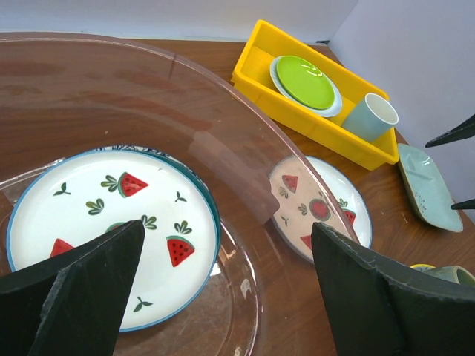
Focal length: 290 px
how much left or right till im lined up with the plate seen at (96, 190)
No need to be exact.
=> 0.16 metres to the left.
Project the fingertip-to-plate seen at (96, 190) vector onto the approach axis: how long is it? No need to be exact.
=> 0.13 metres.
